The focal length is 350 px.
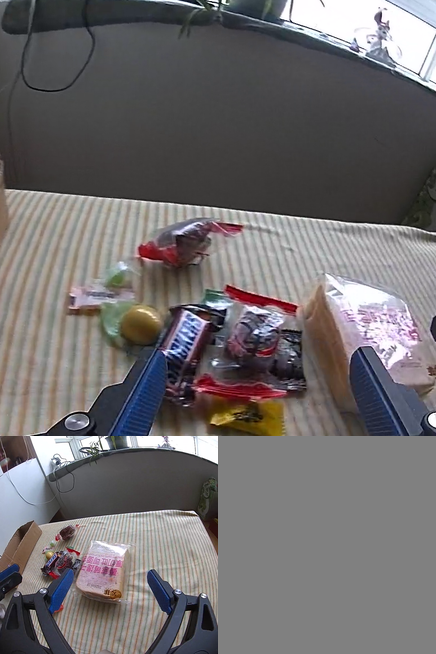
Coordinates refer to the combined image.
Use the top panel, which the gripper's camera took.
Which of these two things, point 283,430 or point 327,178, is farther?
point 327,178

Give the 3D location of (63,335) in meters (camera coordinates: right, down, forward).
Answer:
(-0.107, 0.076, 0.210)

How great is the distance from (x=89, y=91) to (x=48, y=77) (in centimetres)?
9.7

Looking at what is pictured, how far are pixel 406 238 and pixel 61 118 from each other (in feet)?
2.17

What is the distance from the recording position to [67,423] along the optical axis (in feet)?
0.23

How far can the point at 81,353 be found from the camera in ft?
0.66

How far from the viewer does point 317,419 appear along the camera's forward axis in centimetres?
19.3

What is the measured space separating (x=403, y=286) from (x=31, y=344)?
354 millimetres

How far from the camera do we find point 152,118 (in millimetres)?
684

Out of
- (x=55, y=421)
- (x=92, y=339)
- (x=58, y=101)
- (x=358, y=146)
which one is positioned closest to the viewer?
(x=55, y=421)

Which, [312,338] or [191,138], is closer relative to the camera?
[312,338]

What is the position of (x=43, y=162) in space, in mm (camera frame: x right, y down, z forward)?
(-388, -131, 694)

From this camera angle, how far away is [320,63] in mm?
657

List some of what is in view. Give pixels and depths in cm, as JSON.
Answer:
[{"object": "yellow sweet", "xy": [248, 417], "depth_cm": 18.1}, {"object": "yellow ball", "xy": [140, 324], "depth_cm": 21.6}]

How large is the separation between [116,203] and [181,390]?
0.21m

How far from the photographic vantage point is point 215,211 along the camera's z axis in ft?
1.20

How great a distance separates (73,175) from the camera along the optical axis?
724 mm

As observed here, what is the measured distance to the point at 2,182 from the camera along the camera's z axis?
248mm
